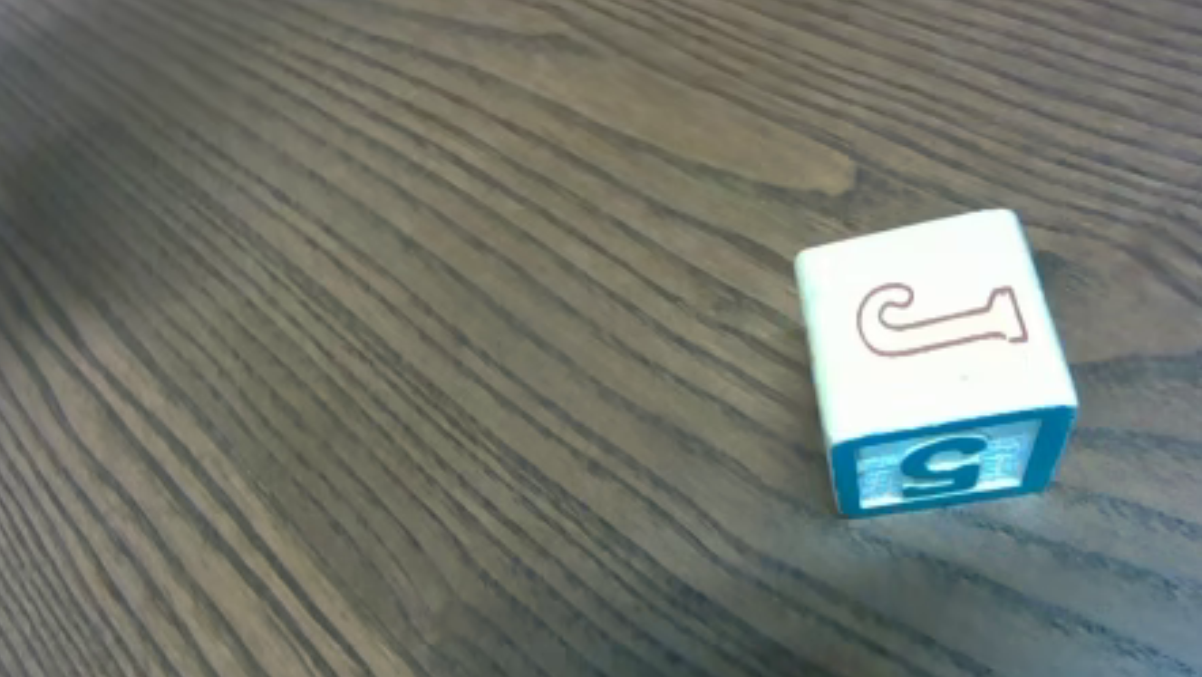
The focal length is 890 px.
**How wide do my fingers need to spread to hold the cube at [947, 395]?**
roughly 30 millimeters

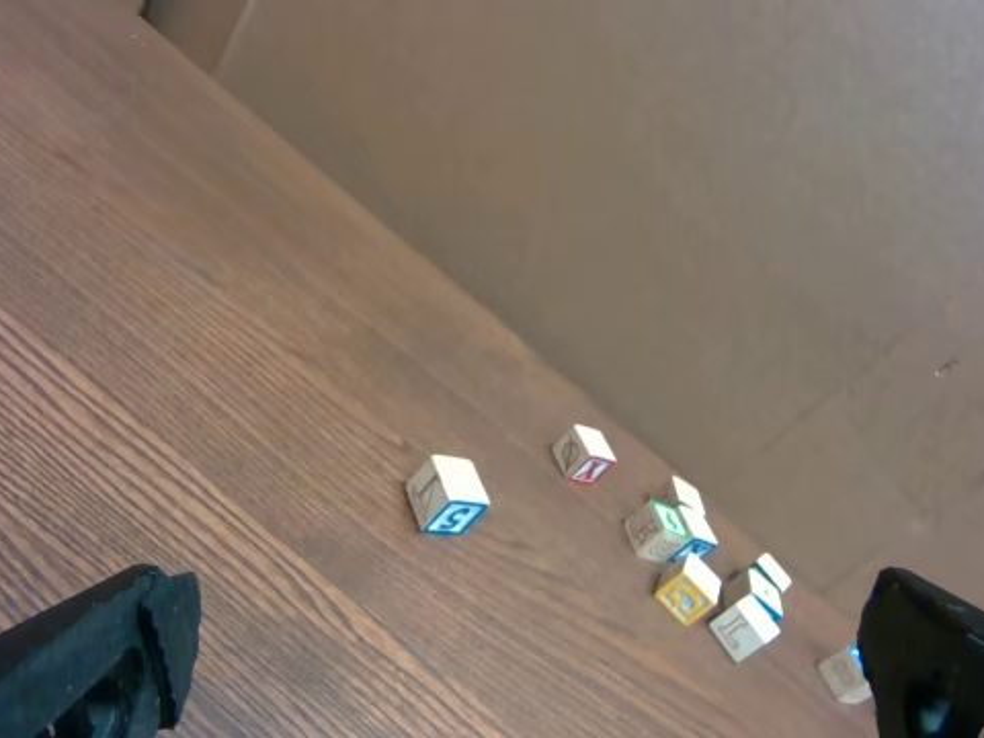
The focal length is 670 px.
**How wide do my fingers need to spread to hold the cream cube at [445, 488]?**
roughly 38 millimeters

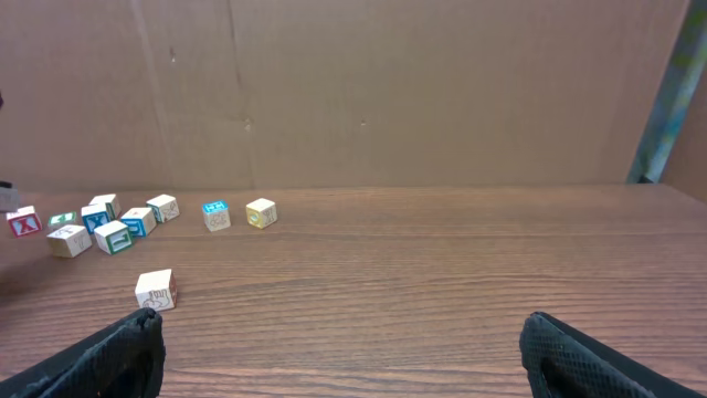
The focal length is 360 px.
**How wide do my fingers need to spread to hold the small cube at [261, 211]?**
roughly 40 millimeters

